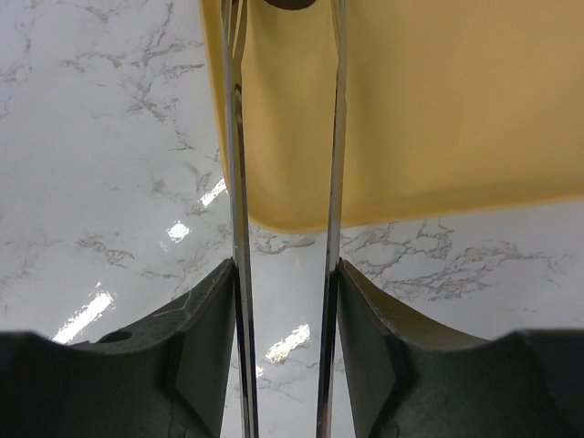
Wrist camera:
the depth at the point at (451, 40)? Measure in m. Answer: 0.18 meters.
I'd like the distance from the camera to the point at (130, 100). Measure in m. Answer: 0.21 meters.
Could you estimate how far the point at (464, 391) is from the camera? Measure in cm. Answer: 5 centimeters.
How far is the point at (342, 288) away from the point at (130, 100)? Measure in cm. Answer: 17 centimeters.
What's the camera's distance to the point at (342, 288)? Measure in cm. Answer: 13 centimeters.
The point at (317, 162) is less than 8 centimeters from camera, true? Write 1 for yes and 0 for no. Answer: 0
